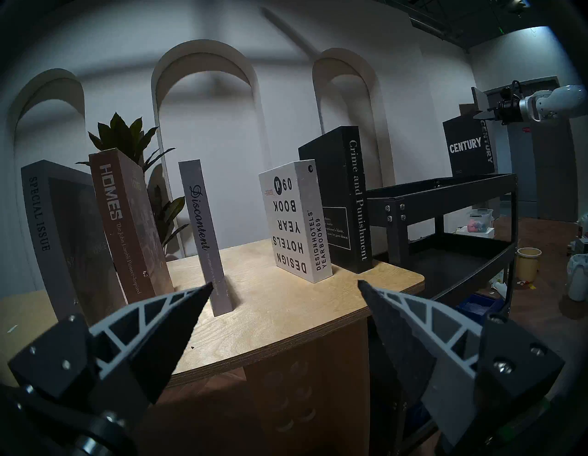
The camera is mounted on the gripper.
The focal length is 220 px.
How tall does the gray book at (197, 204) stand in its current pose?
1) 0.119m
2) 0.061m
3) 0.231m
3
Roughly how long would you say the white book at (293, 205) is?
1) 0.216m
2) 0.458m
1
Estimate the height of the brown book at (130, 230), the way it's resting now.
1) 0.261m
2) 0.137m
1
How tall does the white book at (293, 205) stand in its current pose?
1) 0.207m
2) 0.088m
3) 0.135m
1
